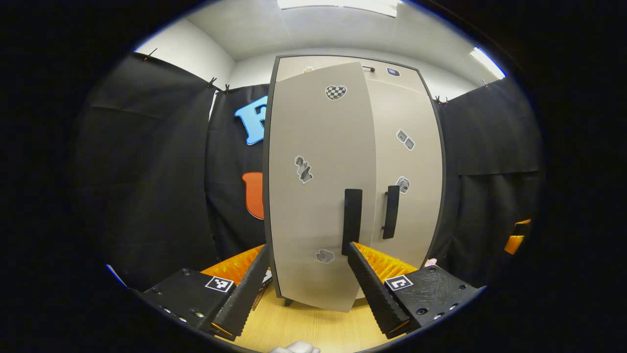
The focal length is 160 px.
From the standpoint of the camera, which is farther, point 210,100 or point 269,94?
point 210,100

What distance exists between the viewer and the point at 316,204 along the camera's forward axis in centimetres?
30.9

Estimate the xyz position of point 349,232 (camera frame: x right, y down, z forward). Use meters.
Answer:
(0.071, 0.118, 0.274)

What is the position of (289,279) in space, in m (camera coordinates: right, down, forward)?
(-0.065, 0.320, 0.345)

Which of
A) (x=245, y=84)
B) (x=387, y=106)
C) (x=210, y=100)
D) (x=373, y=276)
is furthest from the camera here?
(x=245, y=84)

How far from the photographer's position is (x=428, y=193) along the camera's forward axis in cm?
30.5

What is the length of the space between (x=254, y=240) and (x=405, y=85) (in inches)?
42.76

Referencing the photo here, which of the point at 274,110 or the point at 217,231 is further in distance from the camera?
the point at 217,231

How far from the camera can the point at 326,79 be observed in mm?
290

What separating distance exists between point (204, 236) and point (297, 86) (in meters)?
0.937

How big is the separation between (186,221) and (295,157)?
74.1 cm

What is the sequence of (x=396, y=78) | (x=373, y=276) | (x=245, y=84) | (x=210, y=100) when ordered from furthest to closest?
(x=245, y=84) > (x=210, y=100) > (x=396, y=78) > (x=373, y=276)

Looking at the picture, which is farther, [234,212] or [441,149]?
[234,212]

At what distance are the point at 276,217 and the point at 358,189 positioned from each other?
201 mm

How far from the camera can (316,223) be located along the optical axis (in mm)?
310

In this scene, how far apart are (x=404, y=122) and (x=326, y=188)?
251 mm

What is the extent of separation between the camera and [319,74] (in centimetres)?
29.5

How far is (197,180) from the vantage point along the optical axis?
0.690m

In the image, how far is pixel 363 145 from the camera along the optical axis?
0.890ft

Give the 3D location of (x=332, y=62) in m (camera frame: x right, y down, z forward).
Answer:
(0.061, -0.394, 0.345)

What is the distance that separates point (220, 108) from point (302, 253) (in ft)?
3.351

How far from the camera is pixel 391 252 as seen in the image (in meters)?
0.298

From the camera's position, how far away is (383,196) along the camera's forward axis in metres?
0.290
